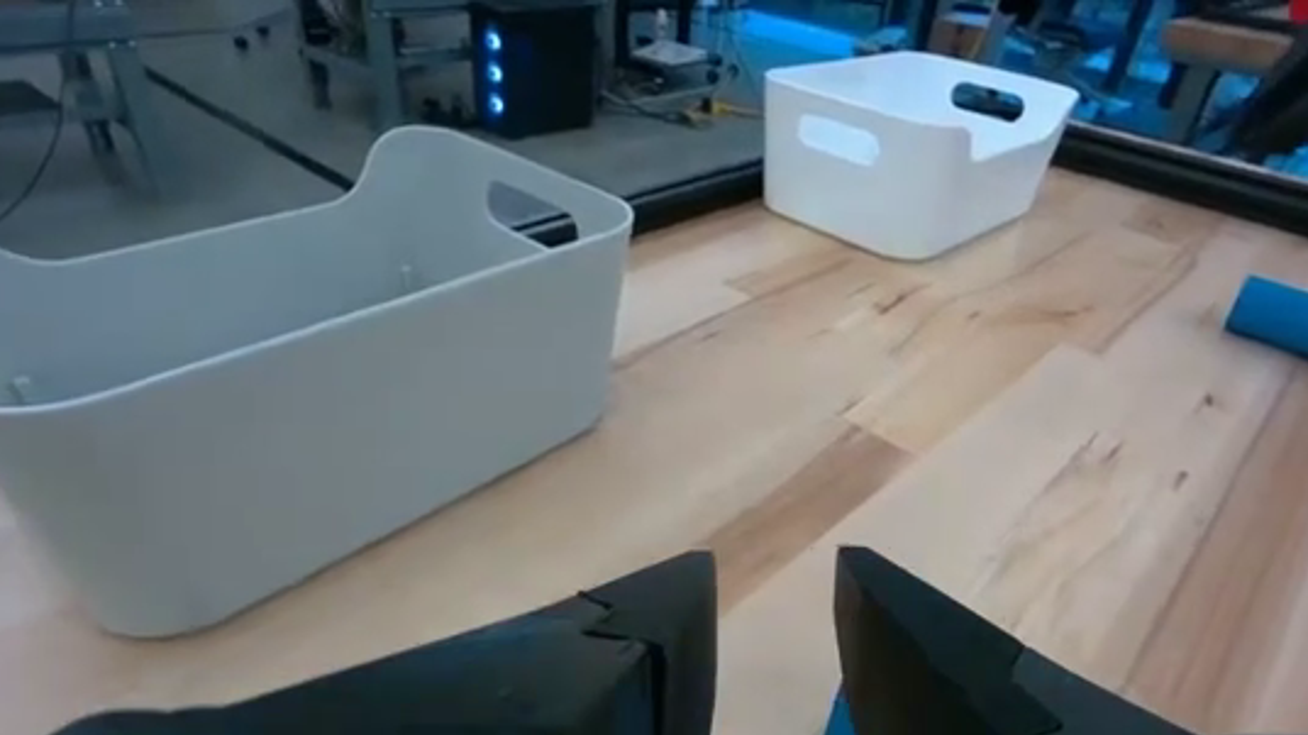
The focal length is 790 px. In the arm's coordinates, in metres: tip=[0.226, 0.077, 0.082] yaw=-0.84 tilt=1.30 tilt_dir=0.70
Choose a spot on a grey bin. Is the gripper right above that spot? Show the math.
Grey bin: pixel (279, 367)
Where the gripper would land: below the image
Error right in the image ~ -0.110 m
Error up in the image ~ 0.086 m
Image right, in the arm's axes = (cos(yaw), sin(yaw)) = (cos(-0.84), sin(-0.84)) = (0.667, -0.745)
Image up, in the arm's axes = (-sin(yaw), cos(yaw)) = (0.745, 0.667)
Move = error right * image right + error up * image up = -0.110 * (0.667, -0.745) + 0.086 * (0.745, 0.667) = (-0.009, 0.139) m
Goal = tip + move = (0.226, 0.077) + (-0.009, 0.139) = (0.217, 0.216) m
Length of the move = sqrt((-0.009)**2 + 0.139**2) = 0.139 m
Lined up (within 0.02 m)? 0.139 >= 0.02, so no
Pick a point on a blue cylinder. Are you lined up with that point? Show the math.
Blue cylinder: pixel (1304, 318)
Where the gripper would land: below the image
Error right in the image ~ 0.310 m
Error up in the image ~ 0.294 m
Image right, in the arm's axes = (cos(yaw), sin(yaw)) = (cos(-0.84), sin(-0.84)) = (0.667, -0.745)
Image up, in the arm's axes = (-sin(yaw), cos(yaw)) = (0.745, 0.667)
Move = error right * image right + error up * image up = 0.310 * (0.667, -0.745) + 0.294 * (0.745, 0.667) = (0.426, -0.035) m
Goal = tip + move = (0.226, 0.077) + (0.426, -0.035) = (0.652, 0.042) m
Length of the move = sqrt(0.426**2 + (-0.035)**2) = 0.427 m
Lined up (within 0.02 m)? 0.427 >= 0.02, so no
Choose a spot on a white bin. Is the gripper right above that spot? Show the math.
White bin: pixel (913, 147)
Where the gripper would land: below the image
Error right in the image ~ 0.107 m
Error up in the image ~ 0.366 m
Image right, in the arm's axes = (cos(yaw), sin(yaw)) = (cos(-0.84), sin(-0.84)) = (0.667, -0.745)
Image up, in the arm's axes = (-sin(yaw), cos(yaw)) = (0.745, 0.667)
Move = error right * image right + error up * image up = 0.107 * (0.667, -0.745) + 0.366 * (0.745, 0.667) = (0.344, 0.164) m
Goal = tip + move = (0.226, 0.077) + (0.344, 0.164) = (0.570, 0.241) m
Length of the move = sqrt(0.344**2 + 0.164**2) = 0.381 m
Lined up (within 0.02 m)? 0.381 >= 0.02, so no
